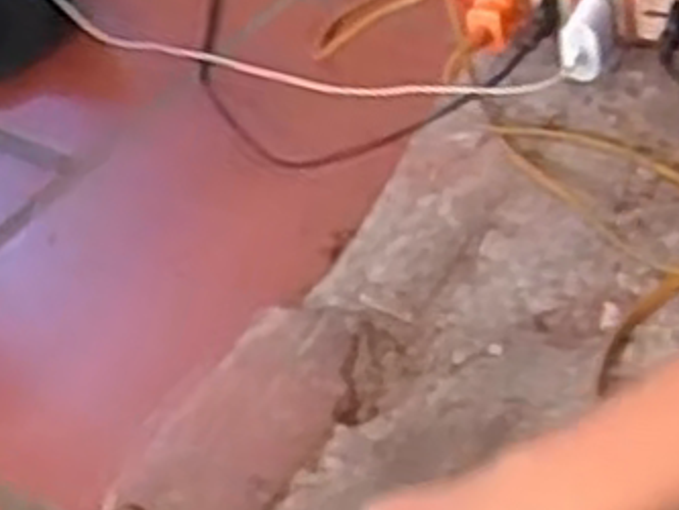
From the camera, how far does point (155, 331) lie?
1.047m

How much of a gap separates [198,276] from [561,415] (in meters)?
0.368

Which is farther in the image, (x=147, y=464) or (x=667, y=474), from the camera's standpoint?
(x=147, y=464)

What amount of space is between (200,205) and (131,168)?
0.287ft

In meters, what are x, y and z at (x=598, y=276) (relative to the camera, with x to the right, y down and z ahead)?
(0.154, 0.013, 0.842)

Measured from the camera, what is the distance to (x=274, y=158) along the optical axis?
41.96 inches

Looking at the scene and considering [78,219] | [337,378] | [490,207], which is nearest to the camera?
[337,378]

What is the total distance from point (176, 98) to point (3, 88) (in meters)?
0.165

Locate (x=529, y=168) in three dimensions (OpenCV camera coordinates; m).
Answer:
(0.123, -0.056, 0.915)

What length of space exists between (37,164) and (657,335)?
574 mm

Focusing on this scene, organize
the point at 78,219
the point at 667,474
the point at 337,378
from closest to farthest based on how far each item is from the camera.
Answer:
the point at 667,474 → the point at 337,378 → the point at 78,219

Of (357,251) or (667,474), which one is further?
(357,251)

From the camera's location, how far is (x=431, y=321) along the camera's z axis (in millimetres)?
851

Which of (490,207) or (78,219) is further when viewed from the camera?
(78,219)

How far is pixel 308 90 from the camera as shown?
3.443 feet

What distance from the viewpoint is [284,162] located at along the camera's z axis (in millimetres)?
1056

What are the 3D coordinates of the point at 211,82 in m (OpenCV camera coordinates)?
(-0.102, -0.138, 1.146)

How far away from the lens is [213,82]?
114.5 cm

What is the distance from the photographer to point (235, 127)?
1.108 m

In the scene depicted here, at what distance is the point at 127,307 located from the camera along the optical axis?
1.061 m

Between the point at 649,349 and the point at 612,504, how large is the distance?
0.372 metres

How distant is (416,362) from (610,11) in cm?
28.3

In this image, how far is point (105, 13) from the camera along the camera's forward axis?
130.0 centimetres
